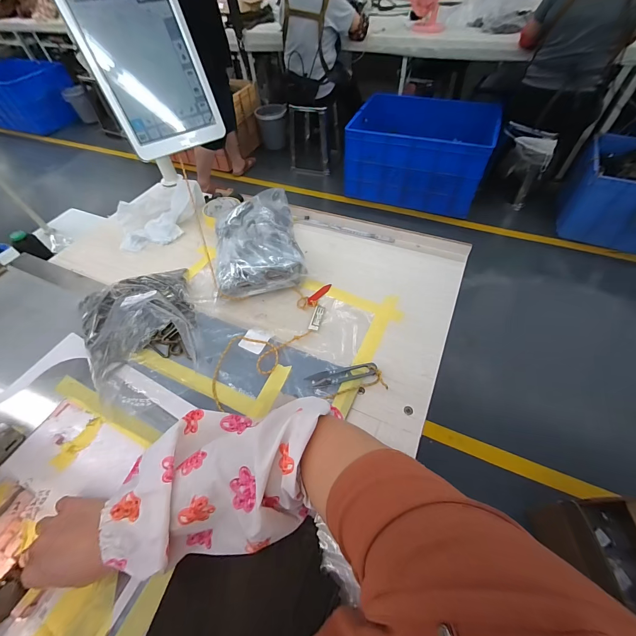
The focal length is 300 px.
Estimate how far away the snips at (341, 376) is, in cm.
42.9
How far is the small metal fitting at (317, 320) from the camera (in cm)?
50.1
